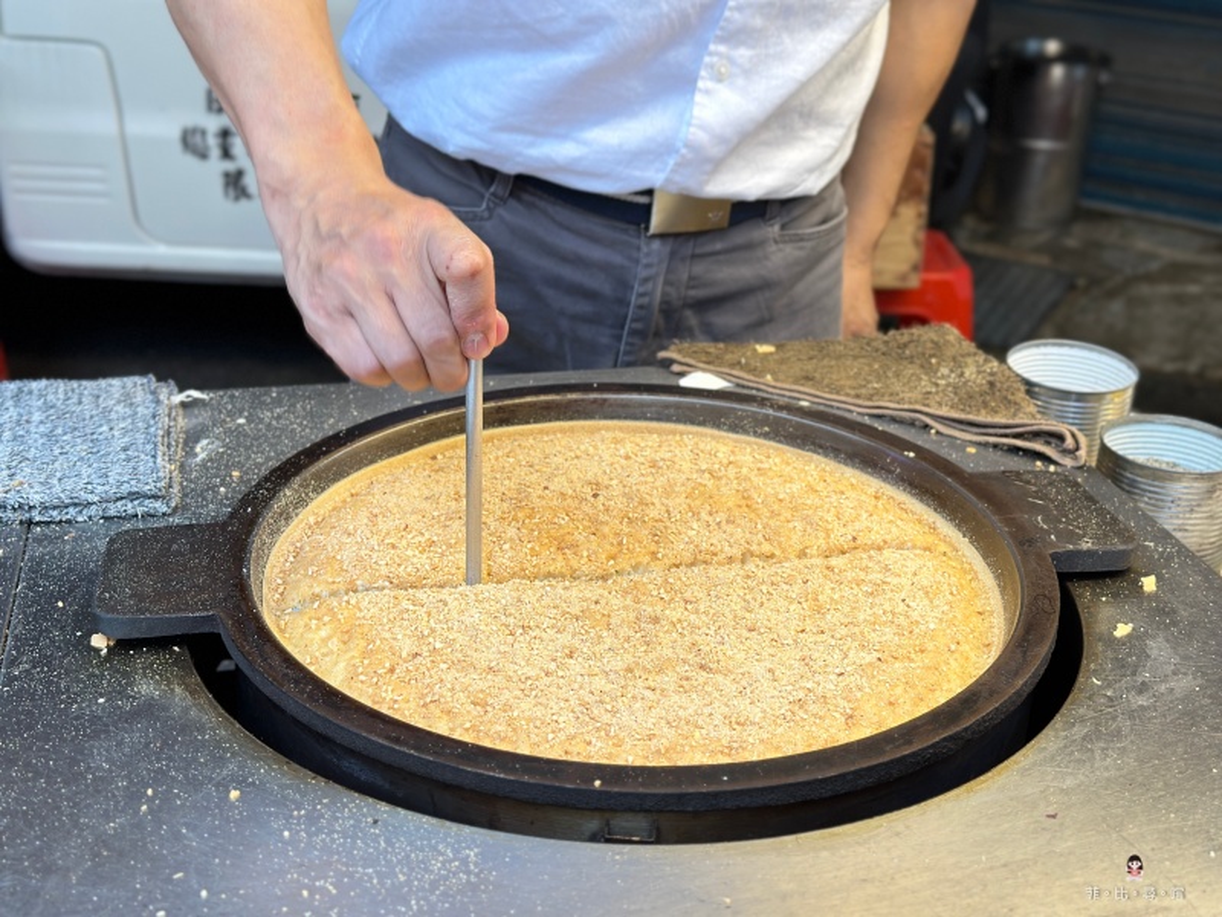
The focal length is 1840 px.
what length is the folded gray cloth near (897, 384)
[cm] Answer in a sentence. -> End to end, the folded gray cloth near (897, 384) spans about 28 centimeters.
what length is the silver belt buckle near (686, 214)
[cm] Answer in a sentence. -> End to end, the silver belt buckle near (686, 214) spans about 6 centimeters.
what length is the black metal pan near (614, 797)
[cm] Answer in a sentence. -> End to end, the black metal pan near (614, 797) spans about 54 centimeters.
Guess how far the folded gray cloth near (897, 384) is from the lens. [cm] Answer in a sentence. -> From the viewpoint of this photo, the folded gray cloth near (897, 384) is 126 centimeters away.
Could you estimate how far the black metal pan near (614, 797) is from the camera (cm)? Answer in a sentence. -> The distance from the camera to the black metal pan near (614, 797) is 90 centimeters.
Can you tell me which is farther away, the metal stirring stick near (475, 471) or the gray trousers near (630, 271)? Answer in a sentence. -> When the metal stirring stick near (475, 471) and the gray trousers near (630, 271) are compared by camera distance, the farther is the gray trousers.
